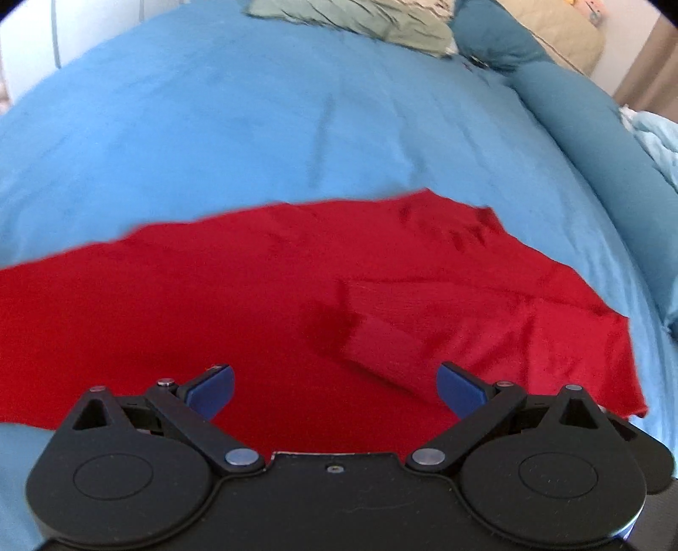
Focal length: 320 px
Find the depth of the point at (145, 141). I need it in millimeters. 264 millimeters
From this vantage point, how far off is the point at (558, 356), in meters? 0.247 meters
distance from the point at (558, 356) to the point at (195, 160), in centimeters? 40.2 centimeters
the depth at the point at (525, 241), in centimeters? 33.3 centimeters
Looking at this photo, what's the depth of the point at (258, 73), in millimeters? 394 millimeters
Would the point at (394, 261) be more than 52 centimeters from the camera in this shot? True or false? False
